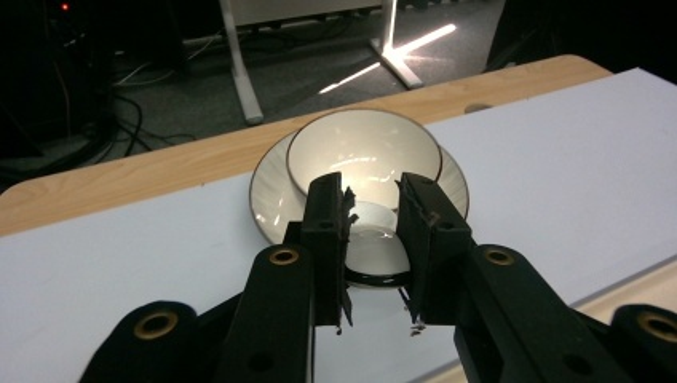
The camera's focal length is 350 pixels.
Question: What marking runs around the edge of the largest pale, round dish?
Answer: A thin dark rim line

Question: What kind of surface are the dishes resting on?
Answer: They are on a white sheet or board laid over a light wooden table.

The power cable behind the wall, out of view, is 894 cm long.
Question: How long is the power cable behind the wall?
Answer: The power cable behind the wall is 894 cm long.

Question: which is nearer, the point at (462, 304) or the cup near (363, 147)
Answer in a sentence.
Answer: In the comparison between the point at (462, 304) and the cup near (363, 147), the closer to the camera is the point at (462, 304).

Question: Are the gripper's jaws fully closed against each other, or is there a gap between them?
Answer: The jaws are partly open, with a gap between them.

